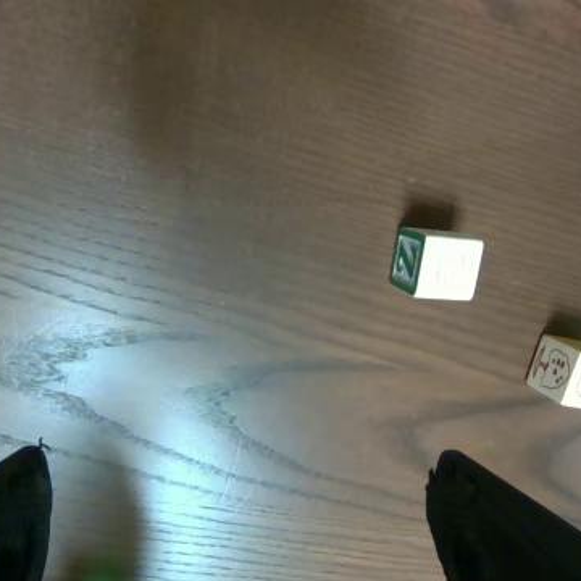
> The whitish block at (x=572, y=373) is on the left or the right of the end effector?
right
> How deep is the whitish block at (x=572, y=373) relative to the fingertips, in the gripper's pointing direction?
around 6.0 inches
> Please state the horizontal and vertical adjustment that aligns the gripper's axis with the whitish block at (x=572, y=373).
right 6.7 inches and down 3.3 inches
